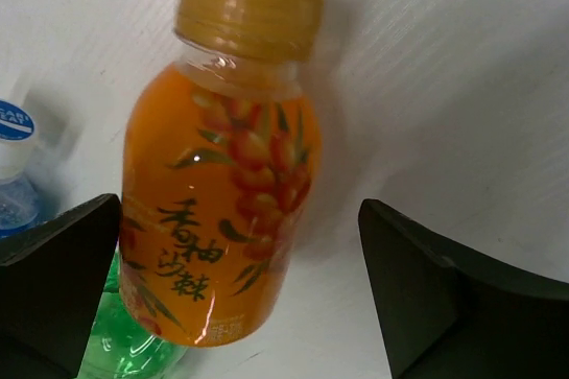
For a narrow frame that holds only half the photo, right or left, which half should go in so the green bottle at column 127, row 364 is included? left
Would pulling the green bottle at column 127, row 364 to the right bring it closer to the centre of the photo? yes
